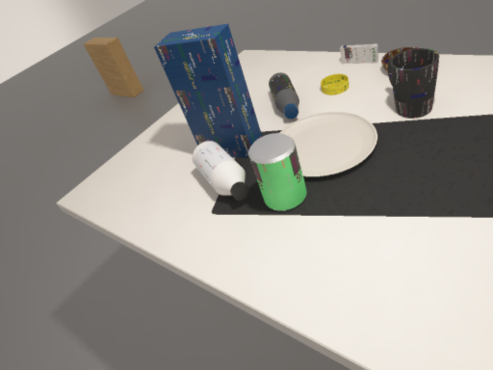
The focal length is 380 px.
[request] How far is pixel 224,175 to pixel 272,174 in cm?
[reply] Approximately 11.0 centimeters
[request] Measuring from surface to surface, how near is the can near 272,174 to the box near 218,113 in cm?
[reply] Approximately 10.3 centimeters
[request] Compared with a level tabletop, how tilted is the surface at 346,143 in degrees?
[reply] Approximately 0 degrees
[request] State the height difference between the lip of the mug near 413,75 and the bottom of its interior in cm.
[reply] Approximately 9.6 centimeters
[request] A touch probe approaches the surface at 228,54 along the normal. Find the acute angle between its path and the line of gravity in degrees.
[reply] Approximately 90 degrees
